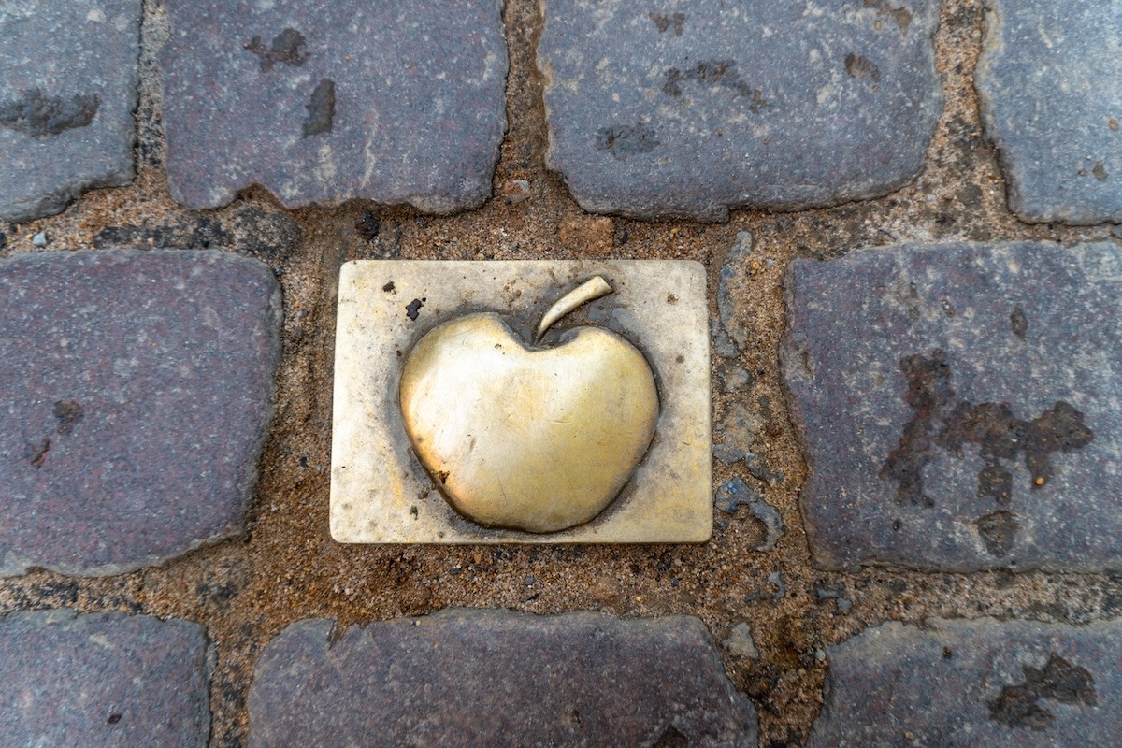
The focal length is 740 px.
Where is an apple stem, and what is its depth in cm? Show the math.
Location: (572, 302)
Edge pixels: (534, 332), (606, 280)
Size in the image = √((606 - 534)² + (332 - 280)²) = 89 px
Physical size ≈ 3.4 cm
Depth = focal length × physical size / size in the image = 740 × 3.4 / 89 = 28.3 cm
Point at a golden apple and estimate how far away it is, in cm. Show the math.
Location: (529, 416)
Edge pixels: (402, 409), (653, 425)
Size in the image = √((653 - 402)² + (425 - 409)²) = 252 px
Physical size ≈ 9.1 cm
Depth = focal length × physical size / size in the image = 740 × 9.1 / 252 = 26.7 cm
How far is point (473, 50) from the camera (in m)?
0.29
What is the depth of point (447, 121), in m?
0.29
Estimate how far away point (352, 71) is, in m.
0.29
